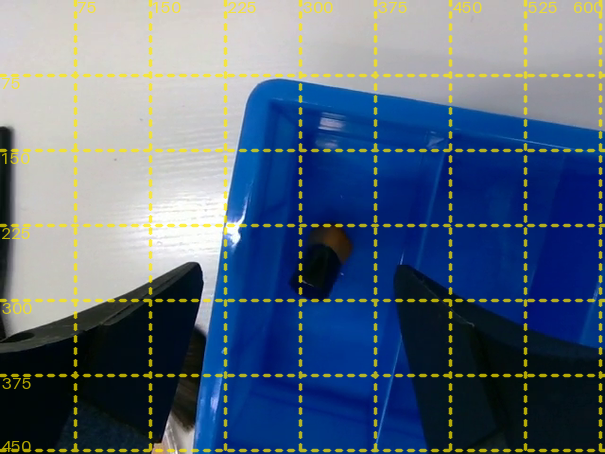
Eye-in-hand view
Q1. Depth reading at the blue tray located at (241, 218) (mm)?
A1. 168 millimetres

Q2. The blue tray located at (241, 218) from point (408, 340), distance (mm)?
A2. 88 millimetres

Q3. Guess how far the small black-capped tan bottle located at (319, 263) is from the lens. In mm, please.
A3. 204 millimetres

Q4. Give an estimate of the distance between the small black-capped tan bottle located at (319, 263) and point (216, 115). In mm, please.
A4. 124 millimetres

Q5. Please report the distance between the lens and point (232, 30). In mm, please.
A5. 241 millimetres

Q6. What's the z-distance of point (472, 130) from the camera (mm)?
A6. 151 millimetres

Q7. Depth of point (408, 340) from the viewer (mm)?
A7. 126 millimetres

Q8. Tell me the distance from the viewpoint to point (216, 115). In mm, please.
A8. 248 millimetres

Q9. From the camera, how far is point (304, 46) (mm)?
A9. 237 millimetres

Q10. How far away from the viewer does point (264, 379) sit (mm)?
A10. 254 millimetres

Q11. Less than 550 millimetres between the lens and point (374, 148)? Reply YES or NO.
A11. YES

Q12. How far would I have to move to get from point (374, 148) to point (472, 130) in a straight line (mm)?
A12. 89 millimetres

